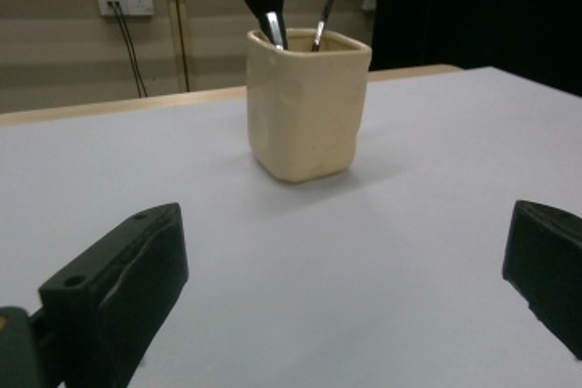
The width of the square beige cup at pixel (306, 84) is 0.09 m.
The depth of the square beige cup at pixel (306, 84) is 0.25 m.
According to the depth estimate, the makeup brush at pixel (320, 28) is 0.30 m from the camera.
